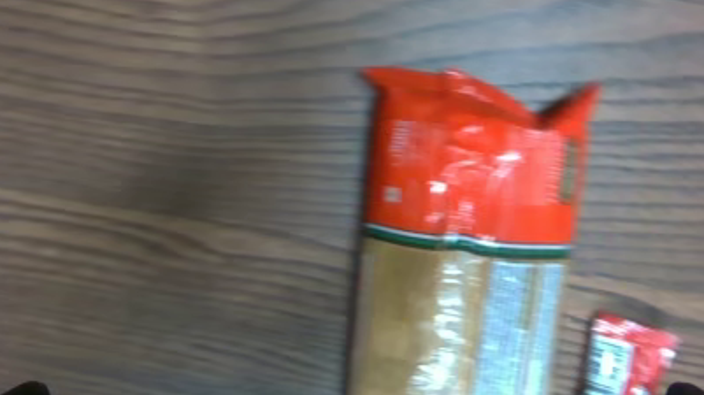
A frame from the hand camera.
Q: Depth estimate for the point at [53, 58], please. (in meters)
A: 0.240 m
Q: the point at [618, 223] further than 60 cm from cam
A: no
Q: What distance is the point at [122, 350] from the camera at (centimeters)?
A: 25.3 cm
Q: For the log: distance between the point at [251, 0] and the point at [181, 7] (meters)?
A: 0.029 m
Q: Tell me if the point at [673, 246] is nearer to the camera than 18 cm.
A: no
